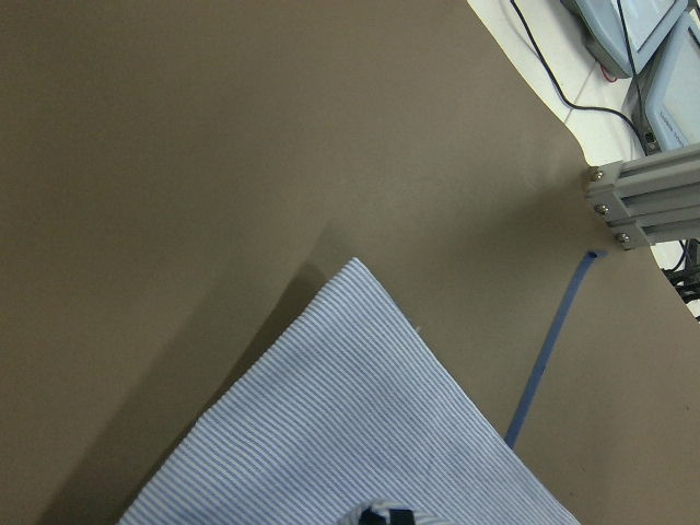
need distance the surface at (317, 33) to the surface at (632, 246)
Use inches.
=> 11.4 in
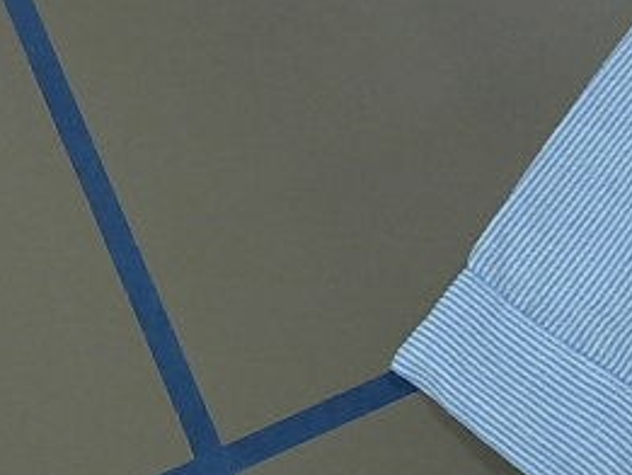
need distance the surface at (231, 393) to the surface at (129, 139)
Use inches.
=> 3.9 in
